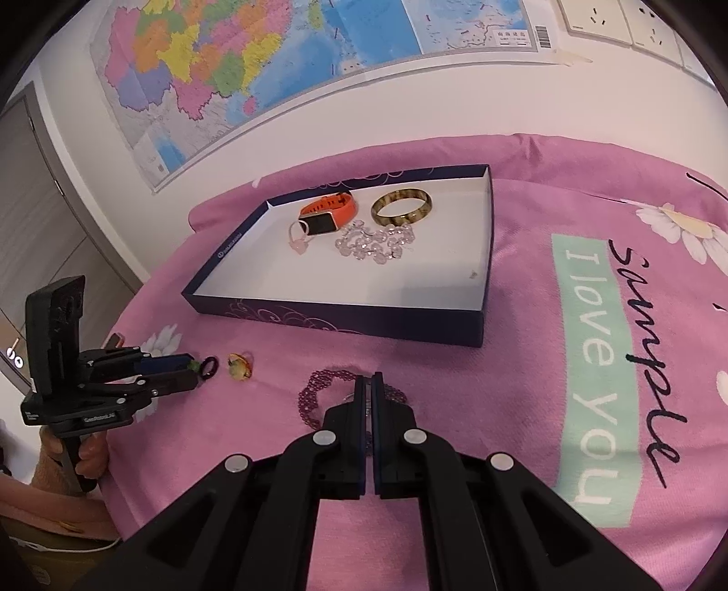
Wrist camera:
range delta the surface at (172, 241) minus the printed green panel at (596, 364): 66 cm
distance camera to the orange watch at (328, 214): 26 cm
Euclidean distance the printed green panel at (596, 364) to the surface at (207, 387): 27 cm
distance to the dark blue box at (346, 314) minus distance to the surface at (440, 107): -9 cm
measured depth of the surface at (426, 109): 27 cm
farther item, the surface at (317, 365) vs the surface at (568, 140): the surface at (568, 140)
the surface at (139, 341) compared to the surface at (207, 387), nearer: the surface at (207, 387)
